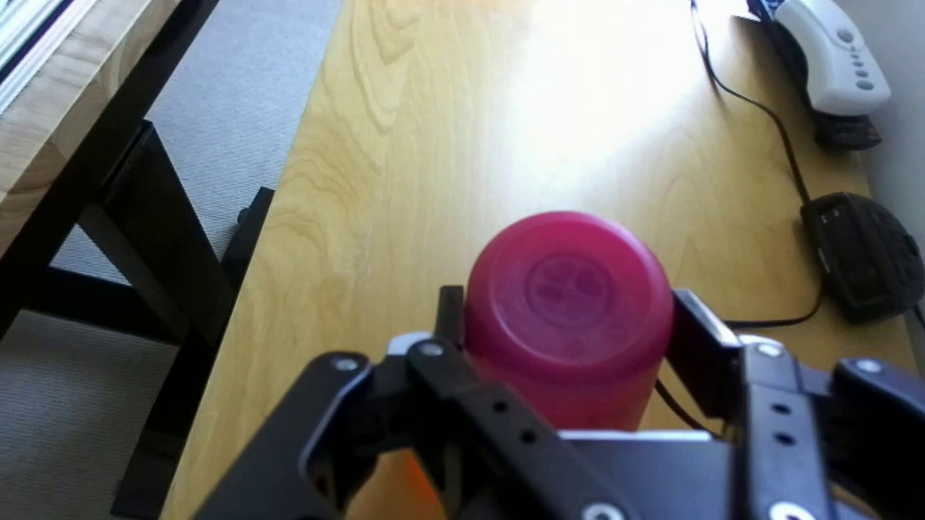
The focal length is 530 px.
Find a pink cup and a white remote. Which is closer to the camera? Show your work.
Pink cup: at (566, 297), depth ≈ 15.3 cm
White remote: at (830, 57), depth ≈ 44.8 cm
Compare the depths: 15.3 < 44.8
Closer to the camera: pink cup
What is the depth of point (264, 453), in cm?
8.8
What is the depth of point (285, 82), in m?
1.359
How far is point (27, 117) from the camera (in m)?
0.375
